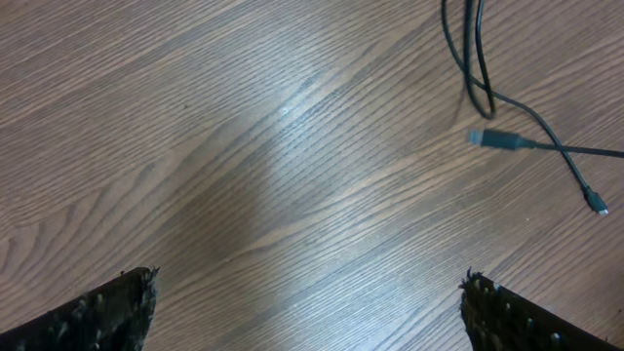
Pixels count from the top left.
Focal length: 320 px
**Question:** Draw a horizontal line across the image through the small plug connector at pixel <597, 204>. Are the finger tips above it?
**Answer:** no

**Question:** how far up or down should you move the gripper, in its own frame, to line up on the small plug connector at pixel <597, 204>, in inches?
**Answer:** down by 4.9 in

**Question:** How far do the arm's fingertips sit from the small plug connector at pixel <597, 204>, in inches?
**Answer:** roughly 17.5 in

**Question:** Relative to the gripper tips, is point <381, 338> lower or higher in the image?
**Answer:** lower

